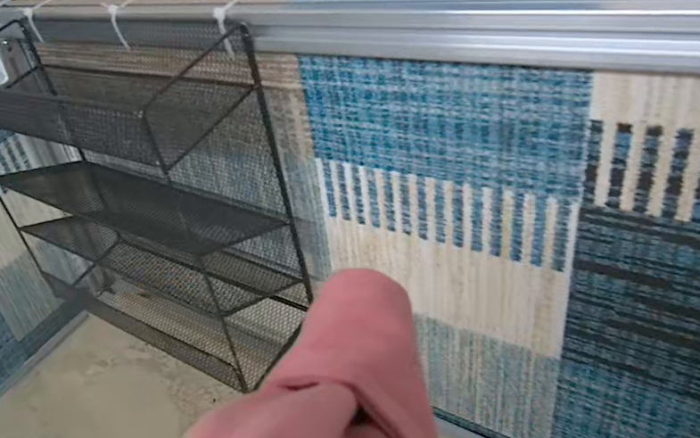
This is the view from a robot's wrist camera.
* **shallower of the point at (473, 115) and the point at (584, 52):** The point at (584, 52).
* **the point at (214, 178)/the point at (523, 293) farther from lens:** The point at (214, 178).
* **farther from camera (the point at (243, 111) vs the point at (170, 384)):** The point at (170, 384).
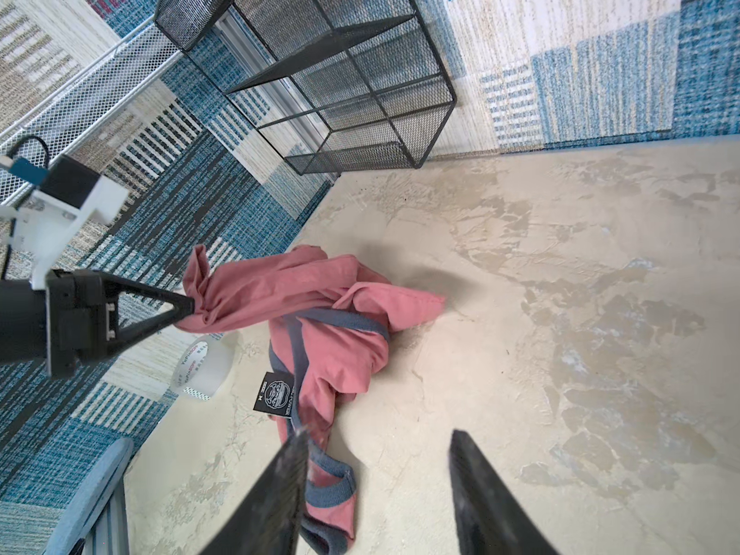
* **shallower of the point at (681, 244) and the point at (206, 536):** The point at (681, 244).
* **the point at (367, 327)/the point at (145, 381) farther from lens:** The point at (145, 381).
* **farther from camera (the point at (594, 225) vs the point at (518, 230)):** The point at (518, 230).
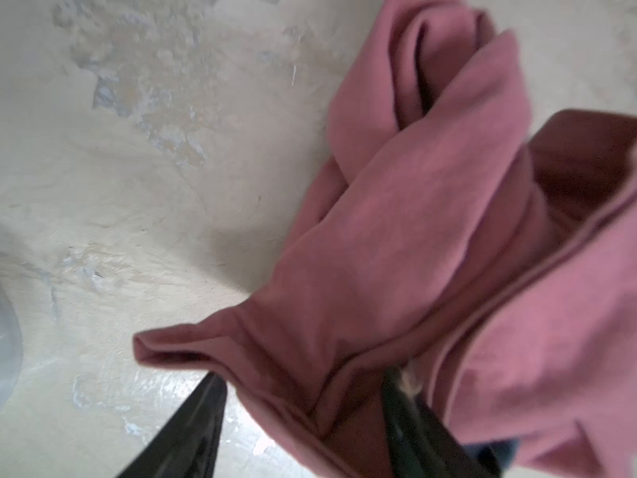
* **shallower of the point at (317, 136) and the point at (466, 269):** The point at (466, 269).
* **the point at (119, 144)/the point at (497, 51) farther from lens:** The point at (119, 144).
